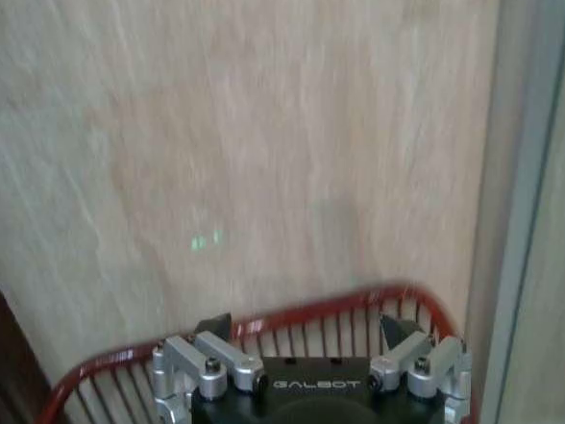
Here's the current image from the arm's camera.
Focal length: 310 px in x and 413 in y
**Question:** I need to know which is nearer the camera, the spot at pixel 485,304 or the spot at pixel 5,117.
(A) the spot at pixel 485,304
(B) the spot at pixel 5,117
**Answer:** B

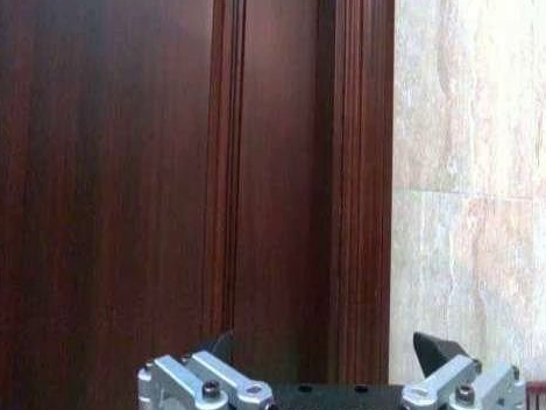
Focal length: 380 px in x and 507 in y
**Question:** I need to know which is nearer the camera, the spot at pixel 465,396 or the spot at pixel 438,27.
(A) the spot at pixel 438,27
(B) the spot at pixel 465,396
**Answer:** B

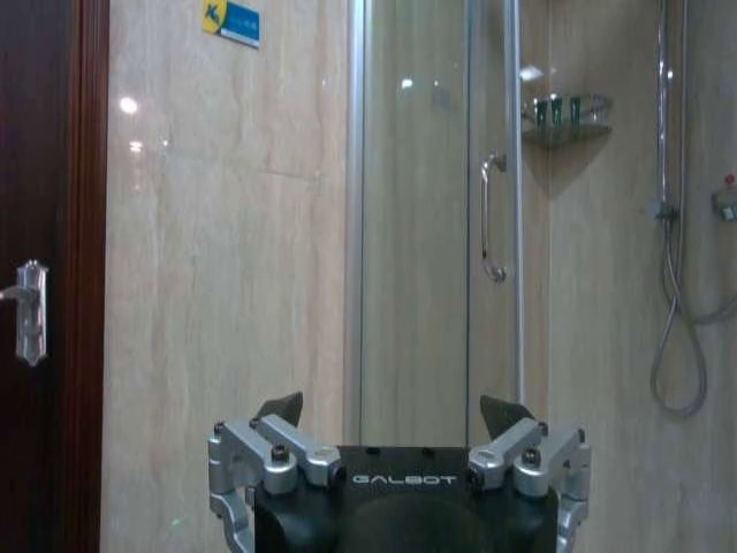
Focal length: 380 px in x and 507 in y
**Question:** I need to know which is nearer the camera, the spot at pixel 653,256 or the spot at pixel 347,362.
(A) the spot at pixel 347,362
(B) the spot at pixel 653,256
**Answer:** A

